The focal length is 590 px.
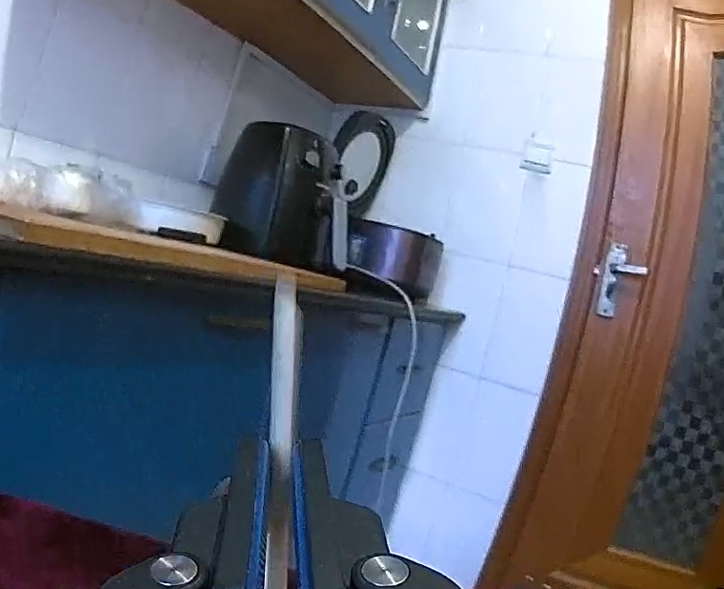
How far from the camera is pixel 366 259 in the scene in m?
1.37

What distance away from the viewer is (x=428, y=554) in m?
1.50

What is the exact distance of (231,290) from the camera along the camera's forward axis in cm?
71.2

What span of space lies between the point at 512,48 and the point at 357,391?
104.5 centimetres

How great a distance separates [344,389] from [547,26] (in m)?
1.15

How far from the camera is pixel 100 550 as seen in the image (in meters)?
0.35

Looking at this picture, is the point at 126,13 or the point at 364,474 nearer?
the point at 126,13

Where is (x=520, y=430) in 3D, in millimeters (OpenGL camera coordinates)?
(410, -341, -1439)

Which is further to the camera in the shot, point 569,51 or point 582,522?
point 569,51

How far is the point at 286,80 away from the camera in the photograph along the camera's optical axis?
1.48 metres

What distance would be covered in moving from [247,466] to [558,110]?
5.054 feet

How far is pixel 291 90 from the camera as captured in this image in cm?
150.8

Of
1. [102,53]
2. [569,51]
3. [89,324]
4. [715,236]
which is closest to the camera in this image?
[89,324]

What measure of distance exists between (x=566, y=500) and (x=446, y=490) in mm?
328

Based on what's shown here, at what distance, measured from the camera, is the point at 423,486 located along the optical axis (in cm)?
152.9

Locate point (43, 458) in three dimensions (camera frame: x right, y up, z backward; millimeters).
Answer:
(-312, -165, -506)

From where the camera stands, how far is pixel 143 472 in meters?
0.64

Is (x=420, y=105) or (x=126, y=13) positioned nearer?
(x=126, y=13)

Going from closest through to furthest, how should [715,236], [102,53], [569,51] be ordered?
[102,53] < [715,236] < [569,51]

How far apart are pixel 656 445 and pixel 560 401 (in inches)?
10.83

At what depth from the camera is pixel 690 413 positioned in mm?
1251

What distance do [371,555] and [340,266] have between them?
104.7cm

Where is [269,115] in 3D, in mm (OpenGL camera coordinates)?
(-232, 461, -1456)
